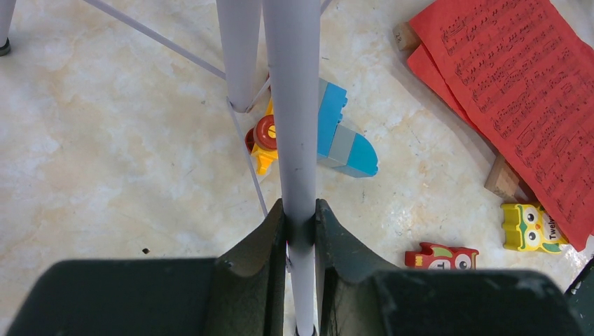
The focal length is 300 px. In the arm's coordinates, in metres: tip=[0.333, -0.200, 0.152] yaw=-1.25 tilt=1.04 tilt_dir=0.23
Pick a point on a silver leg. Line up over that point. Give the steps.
Silver leg: pixel (291, 17)
Going straight down, the gripper lands at: (279, 213)
Error right in the picture ≈ -0.017 m, after correcting for the viewing angle (in raw pixels, the point is right of the landing spot)
Error up in the picture ≈ 0.038 m
Picture right, in the arm's axes = (cos(yaw), sin(yaw)) = (cos(-1.25), sin(-1.25)) = (0.315, -0.949)
Picture up, in the arm's axes = (-sin(yaw), cos(yaw)) = (0.949, 0.315)
Move = error right × picture right + error up × picture up = -0.017 × (0.315, -0.949) + 0.038 × (0.949, 0.315) = (0.031, 0.028) m
Goal = tip + move = (0.333, -0.200) + (0.031, 0.028) = (0.364, -0.172) m
Distance to move = √(0.031² + 0.028²) = 0.042 m
Lined up before moving (within 0.02 m)? 0.042 ≥ 0.02, so no
